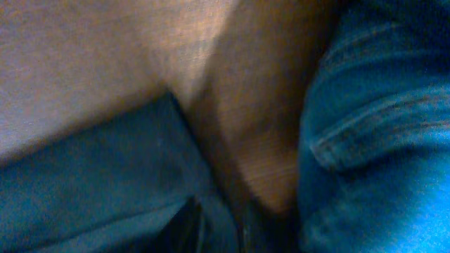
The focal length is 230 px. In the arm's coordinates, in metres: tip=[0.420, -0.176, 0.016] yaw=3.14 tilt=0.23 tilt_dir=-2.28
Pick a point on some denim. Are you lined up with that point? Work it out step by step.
Denim: pixel (374, 159)
Spot straight below the gripper: (216, 184)
Gap right in the image ≈ 0.045 m
Gap up in the image ≈ 0.029 m
Image right, in the arm's axes = (cos(yaw), sin(yaw)) = (cos(3.14), sin(3.14)) = (-1.000, 0.002)
Image up, in the arm's axes = (-sin(yaw), cos(yaw)) = (-0.002, -1.000)
Move = gap right × image right + gap up × image up = 0.045 × (-1.000, 0.002) + 0.029 × (-0.002, -1.000) = (-0.045, -0.029) m
New position = tip + move = (0.420, -0.176) + (-0.045, -0.029) = (0.375, -0.205) m
Distance to move = √((-0.045)² + (-0.029)²) = 0.054 m
Lined up (within 0.02 m)? 0.054 ≥ 0.02, so no
